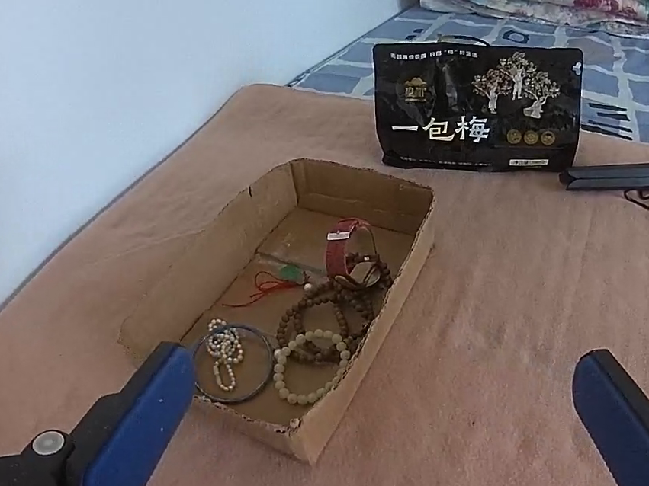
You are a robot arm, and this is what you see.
From the camera's own point of view, is the black snack bag at (461, 106) toward its right or left? Format: JSON
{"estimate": "right"}
Which side of the image has the black snack bag at (461, 106) in it, right or left? Format: JSON
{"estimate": "right"}
